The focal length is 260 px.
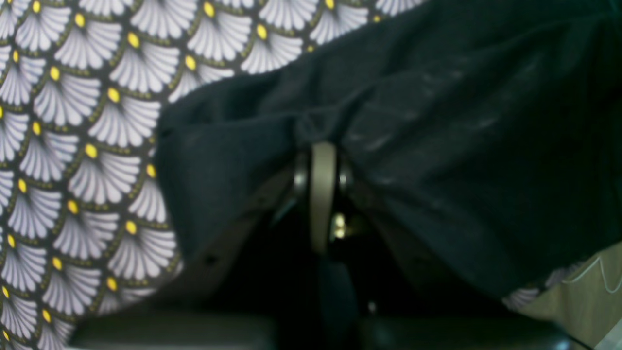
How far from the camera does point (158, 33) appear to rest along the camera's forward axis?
0.128m

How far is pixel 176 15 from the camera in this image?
0.127 m

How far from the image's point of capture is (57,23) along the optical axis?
0.123 metres

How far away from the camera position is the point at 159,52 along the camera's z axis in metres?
0.129

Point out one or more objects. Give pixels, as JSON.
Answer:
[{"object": "T-shirt", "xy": [461, 121]}]
